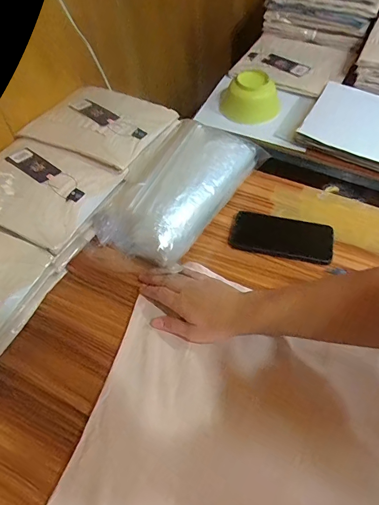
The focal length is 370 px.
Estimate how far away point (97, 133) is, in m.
0.728
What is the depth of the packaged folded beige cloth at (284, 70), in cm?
90.7
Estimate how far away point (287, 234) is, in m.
0.624
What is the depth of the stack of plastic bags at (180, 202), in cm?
64.8
